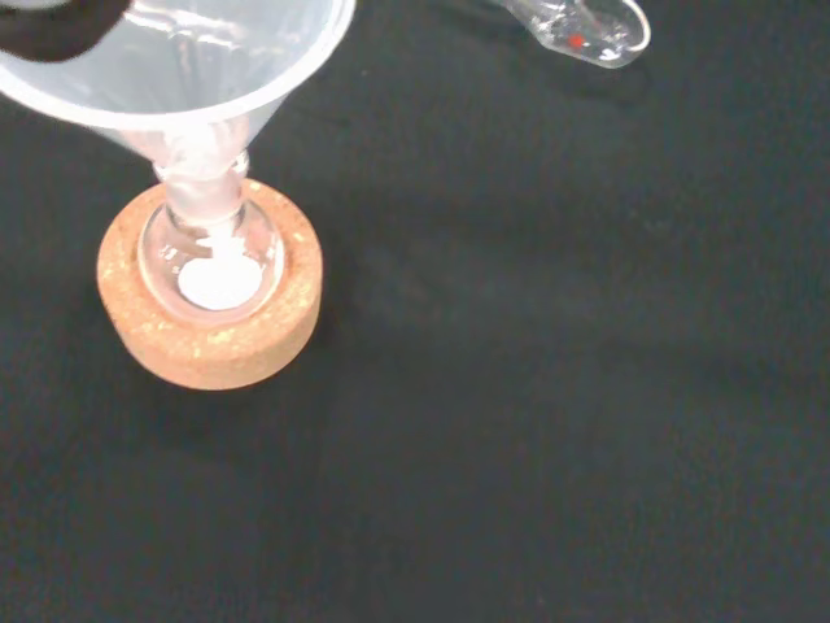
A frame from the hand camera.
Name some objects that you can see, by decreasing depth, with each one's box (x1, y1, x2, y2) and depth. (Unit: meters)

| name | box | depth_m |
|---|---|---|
| round cork ring | [97, 180, 323, 391] | 0.285 |
| glass round-bottom flask | [137, 153, 284, 326] | 0.274 |

